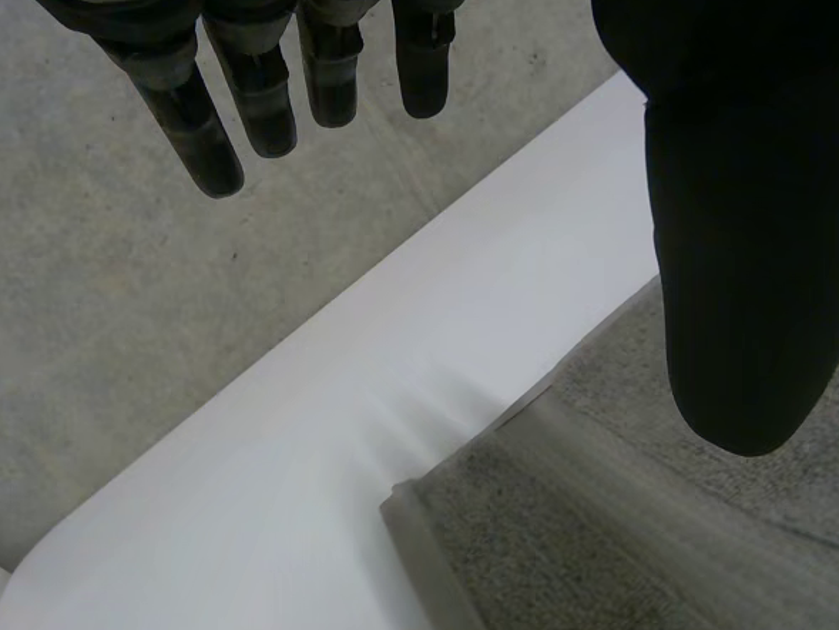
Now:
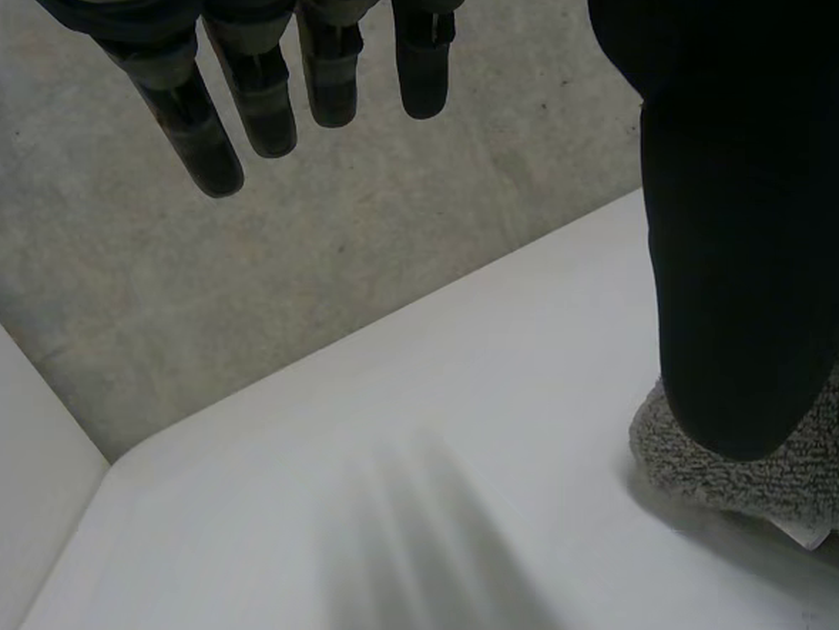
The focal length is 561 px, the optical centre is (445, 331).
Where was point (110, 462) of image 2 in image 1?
[9, 571]
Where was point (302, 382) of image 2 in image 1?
[222, 422]
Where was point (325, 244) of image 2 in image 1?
[214, 254]
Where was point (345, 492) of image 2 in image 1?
[289, 568]
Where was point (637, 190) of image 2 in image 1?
[552, 124]
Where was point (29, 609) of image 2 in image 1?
out of view
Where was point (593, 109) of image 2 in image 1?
[487, 40]
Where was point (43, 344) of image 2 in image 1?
out of view
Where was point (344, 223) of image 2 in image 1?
[230, 224]
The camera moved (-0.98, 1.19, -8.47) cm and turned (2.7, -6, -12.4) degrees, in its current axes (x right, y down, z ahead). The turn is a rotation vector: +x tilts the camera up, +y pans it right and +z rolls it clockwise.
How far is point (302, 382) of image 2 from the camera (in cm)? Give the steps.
Same point in image 1: (222, 422)
Lens distortion: small
With the camera's turn undone = (222, 422) rotated by (-2.7, 6, 12.4) degrees = (269, 403)
Disparity in x = 269 - 302 = -33 px
Pixels from centre = 269 - 445 = -176 px
Depth = (focal length * move right - pixels from centre * move ahead) / disparity = (561 * (-0.98) - (-176) * (-8.47)) / (-33) = (-549.78 - 1490.72) / (-33) = -2040.5 / (-33) = 61.8 cm
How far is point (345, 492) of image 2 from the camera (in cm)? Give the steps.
Same point in image 1: (289, 568)
Lens distortion: small
With the camera's turn undone = (289, 568) rotated by (-2.7, 6, 12.4) degrees = (299, 560)
Disparity in y = 560 - 492 = 68 px
Pixels from centre = 560 - 331 = 229 px
Depth = (focal length * move down - pixels from centre * move ahead) / disparity = (561 * 1.19 - 229 * (-8.47)) / 68 = (667.59 - (-1939.63)) / 68 = 2607.22 / 68 = 38.3 cm
